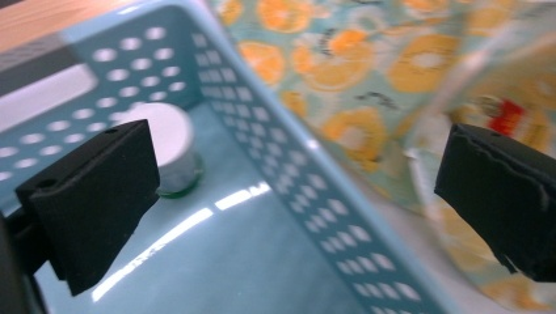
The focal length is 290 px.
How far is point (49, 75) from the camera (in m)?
0.14
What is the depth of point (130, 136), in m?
0.07
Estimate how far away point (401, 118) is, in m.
0.18
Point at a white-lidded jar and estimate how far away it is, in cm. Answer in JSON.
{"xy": [167, 151], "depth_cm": 14.7}
